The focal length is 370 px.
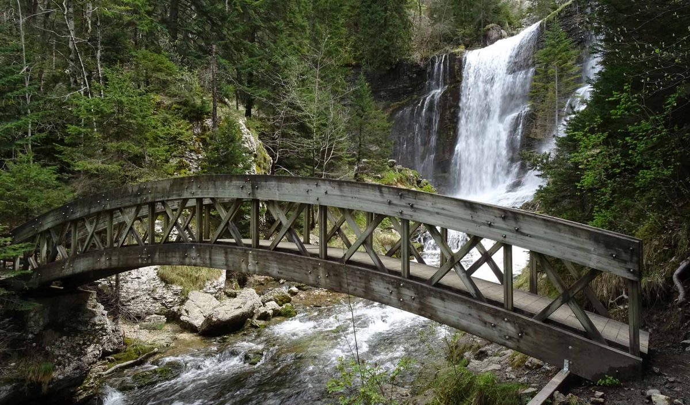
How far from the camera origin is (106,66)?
15750mm

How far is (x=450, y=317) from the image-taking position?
4.61 m

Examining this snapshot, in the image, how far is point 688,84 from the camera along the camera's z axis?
5555mm

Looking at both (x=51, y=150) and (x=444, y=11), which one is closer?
(x=51, y=150)

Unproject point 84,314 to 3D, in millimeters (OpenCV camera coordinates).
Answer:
(-6312, 2713, 8969)

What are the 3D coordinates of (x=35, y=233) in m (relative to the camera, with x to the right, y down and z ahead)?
(-7.31, 0.73, 8.73)

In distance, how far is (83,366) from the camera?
321 inches

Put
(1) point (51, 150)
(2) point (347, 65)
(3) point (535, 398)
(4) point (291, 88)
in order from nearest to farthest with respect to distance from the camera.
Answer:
(3) point (535, 398), (1) point (51, 150), (4) point (291, 88), (2) point (347, 65)

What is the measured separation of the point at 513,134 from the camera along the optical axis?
2645 cm

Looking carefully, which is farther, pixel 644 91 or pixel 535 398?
pixel 644 91

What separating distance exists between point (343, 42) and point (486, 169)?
57.9 ft

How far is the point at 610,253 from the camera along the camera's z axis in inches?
141

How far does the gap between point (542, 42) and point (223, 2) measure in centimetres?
2310

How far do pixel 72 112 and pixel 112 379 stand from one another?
32.5 feet

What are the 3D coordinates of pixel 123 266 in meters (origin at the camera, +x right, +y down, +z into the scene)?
(-4.72, 1.35, 7.87)

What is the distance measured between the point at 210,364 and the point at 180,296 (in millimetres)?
3785

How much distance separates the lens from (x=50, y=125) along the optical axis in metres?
13.4

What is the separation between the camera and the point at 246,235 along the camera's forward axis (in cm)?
1422

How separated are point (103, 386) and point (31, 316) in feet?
7.47

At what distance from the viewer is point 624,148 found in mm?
6879

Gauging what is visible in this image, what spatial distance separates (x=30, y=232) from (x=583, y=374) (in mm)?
11218

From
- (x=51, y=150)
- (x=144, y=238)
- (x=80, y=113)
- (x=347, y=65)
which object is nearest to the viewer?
(x=144, y=238)

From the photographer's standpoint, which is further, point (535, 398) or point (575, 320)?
point (575, 320)
